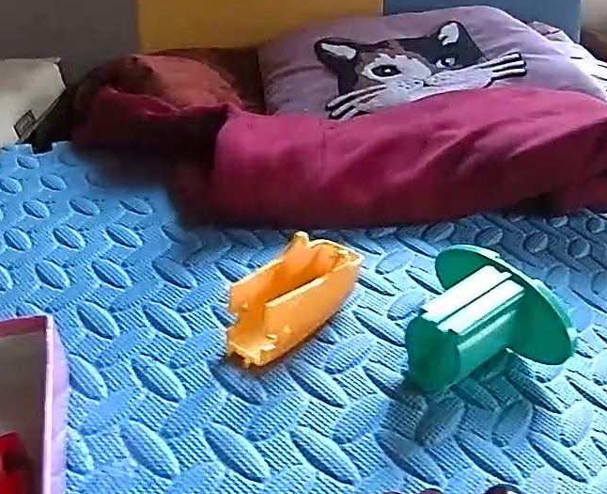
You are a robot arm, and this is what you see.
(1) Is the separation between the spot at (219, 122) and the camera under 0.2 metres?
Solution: Nope.
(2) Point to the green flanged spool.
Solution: (489, 321)
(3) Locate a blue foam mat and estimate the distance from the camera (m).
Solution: (235, 453), 0.192 metres
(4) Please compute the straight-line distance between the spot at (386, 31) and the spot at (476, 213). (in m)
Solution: 0.522
